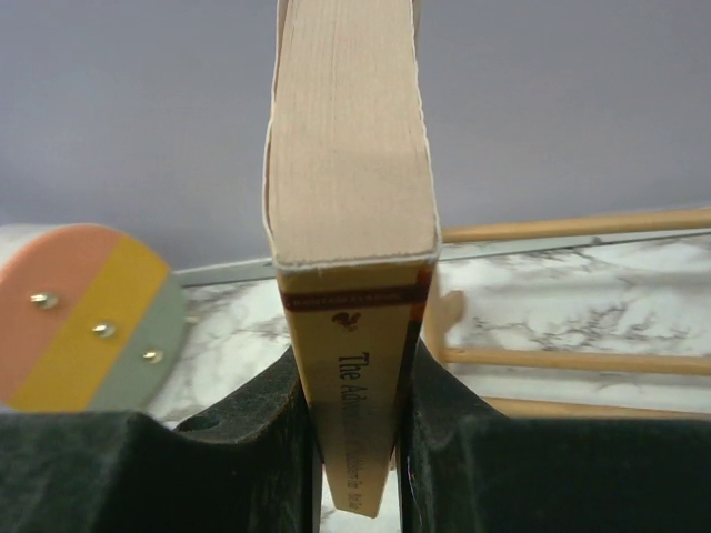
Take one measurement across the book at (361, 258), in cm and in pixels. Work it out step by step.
Physical size ≈ 1.9 cm
Opposite edges: (273, 258), (437, 258)
Apparent size = 437 − 273 = 164 px
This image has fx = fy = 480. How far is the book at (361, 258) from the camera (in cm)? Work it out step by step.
Depth = focal length × physical size / apparent size = 480 × 1.9 / 164 = 5.6 cm
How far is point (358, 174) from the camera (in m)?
0.060
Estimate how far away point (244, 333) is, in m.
0.659
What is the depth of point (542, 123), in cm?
44.5
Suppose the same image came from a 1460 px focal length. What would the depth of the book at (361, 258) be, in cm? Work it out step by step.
Depth = focal length × physical size / apparent size = 1460 × 1.9 / 164 = 16.9 cm
